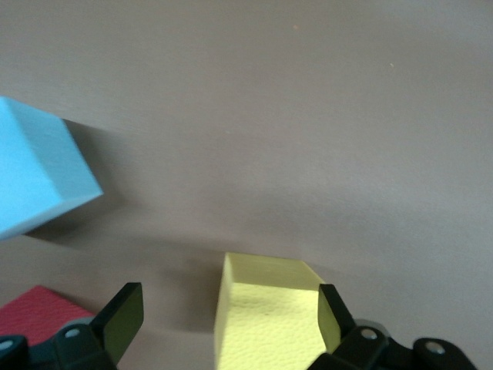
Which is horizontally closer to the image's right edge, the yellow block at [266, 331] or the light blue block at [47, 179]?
the yellow block
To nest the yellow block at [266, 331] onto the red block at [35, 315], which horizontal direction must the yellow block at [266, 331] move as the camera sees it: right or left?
left
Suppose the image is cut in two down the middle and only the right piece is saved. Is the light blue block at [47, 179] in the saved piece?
no
